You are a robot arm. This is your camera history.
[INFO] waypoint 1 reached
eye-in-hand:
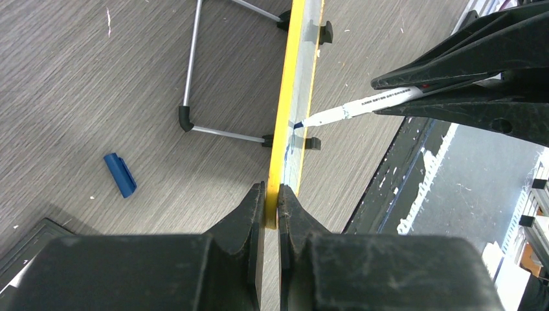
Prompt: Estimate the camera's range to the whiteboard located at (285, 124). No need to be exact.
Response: approx. 0.13m

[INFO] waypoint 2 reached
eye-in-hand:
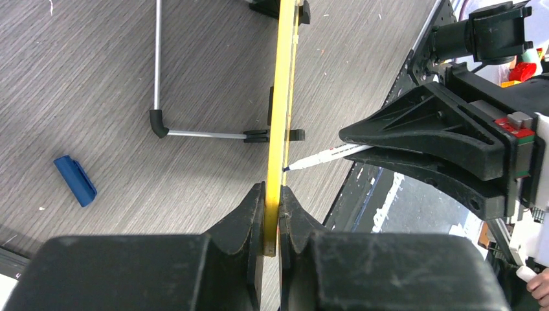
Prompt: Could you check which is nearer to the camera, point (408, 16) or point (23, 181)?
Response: point (23, 181)

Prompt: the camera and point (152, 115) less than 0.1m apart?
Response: no

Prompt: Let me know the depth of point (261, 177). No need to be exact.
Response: approx. 0.33m

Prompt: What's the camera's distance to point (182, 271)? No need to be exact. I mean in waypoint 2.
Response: approx. 0.03m

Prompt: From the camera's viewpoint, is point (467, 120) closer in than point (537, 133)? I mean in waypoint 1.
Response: no

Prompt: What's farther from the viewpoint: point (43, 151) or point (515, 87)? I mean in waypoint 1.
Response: point (43, 151)

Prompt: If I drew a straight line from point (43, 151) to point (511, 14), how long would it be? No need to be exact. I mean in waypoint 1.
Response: approx. 0.34m

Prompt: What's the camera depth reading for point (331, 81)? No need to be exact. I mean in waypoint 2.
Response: approx. 0.39m

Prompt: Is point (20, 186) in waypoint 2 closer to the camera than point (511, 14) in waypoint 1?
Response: no

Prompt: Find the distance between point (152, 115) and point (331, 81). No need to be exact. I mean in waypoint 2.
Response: approx. 0.24m

